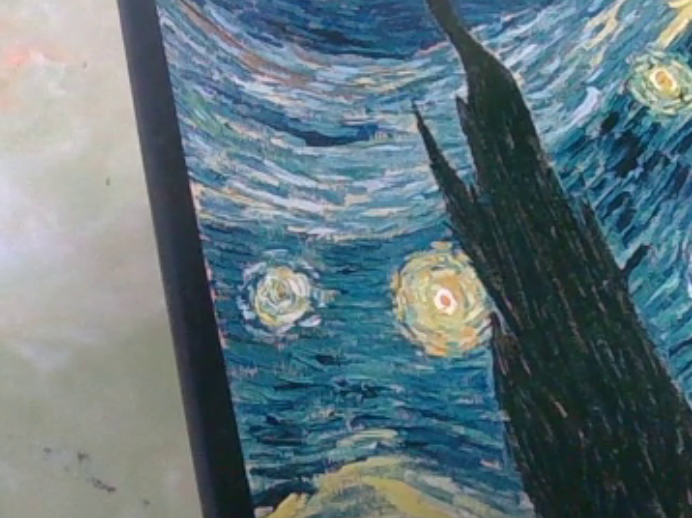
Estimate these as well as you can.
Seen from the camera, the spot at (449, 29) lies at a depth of 12.1 centimetres.
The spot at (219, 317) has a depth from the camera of 10.0 centimetres.
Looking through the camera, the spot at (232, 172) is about 10.7 centimetres away.
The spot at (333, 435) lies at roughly 9.5 centimetres from the camera.
